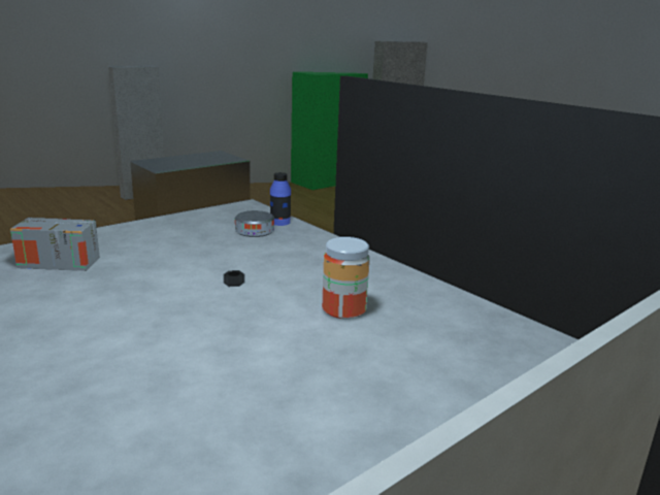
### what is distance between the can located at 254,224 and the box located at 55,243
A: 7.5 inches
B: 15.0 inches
B

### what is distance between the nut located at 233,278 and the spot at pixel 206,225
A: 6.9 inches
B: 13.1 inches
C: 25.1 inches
B

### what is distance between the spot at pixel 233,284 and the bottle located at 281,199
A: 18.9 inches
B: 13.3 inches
B

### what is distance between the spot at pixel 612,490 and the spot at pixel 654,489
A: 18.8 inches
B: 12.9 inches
A

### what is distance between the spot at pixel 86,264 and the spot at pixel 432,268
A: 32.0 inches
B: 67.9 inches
A

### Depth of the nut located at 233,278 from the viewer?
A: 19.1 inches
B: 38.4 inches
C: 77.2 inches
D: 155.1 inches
B

